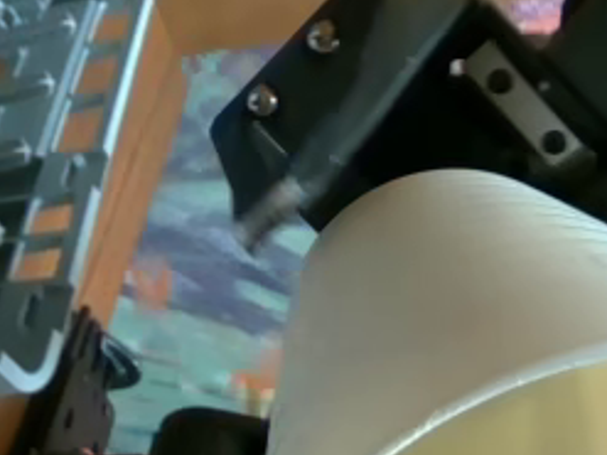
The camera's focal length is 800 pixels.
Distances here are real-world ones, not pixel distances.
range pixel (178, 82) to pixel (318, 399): 31.5 inches.
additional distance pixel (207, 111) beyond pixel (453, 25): 30.0 inches.
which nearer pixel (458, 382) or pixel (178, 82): Pixel (458, 382).
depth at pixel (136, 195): 28.2 inches.
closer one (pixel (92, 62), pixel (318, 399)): Pixel (318, 399).
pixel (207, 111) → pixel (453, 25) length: 30.7 inches.
